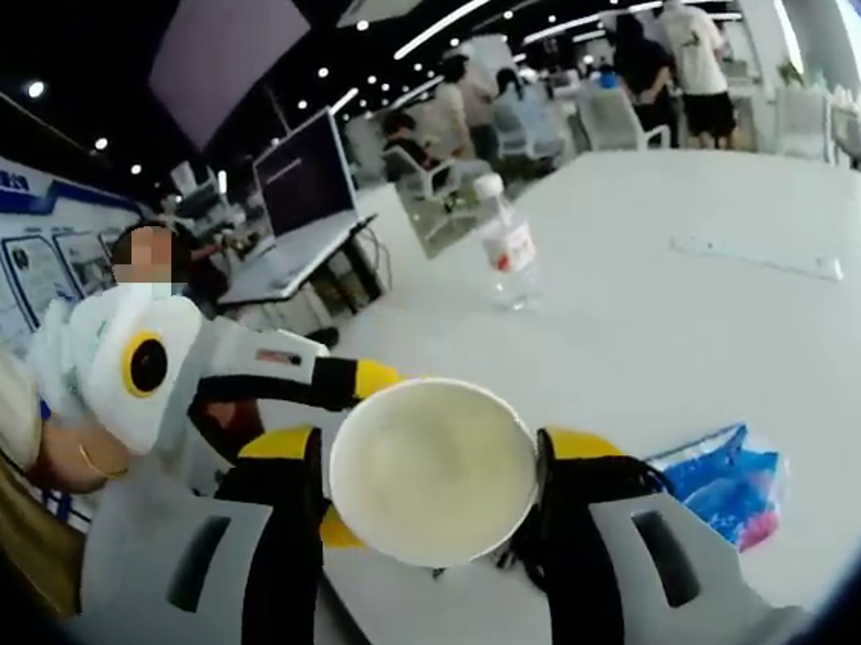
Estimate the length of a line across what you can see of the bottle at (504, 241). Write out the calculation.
True span ≈ 6.0 cm
Endpoints: (484, 246), (532, 235)
Span in the image = sqrt((532 - 484)^2 + (246 - 235)^2) = 49 px
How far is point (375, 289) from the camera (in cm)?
87.8
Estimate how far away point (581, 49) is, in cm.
244.0
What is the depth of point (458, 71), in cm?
276.0
